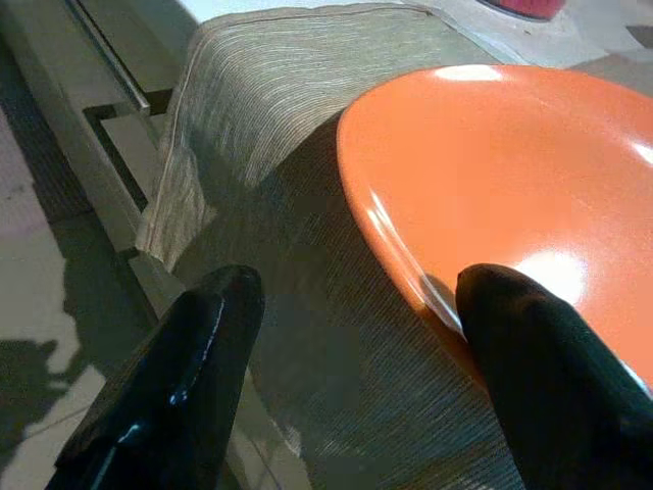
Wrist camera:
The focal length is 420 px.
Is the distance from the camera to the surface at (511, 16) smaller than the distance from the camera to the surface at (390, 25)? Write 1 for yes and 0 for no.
0
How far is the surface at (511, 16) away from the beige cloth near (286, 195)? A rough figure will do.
~30 cm
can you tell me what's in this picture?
a shiny orange dish sits on a striped cloth draped over an edge, with two dark gripper fingers reaching in from the bottom.
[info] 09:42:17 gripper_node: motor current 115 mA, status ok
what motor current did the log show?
the log shows a motor current of 115 mA.
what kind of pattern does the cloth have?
it has fine, thin lines running across it, giving it a ribbed look.
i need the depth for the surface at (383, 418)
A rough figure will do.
~15 cm
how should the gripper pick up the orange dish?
pinch it gently by the rim with one finger on each side, and keep it level as it lifts.
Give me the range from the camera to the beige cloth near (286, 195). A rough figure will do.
~17 cm
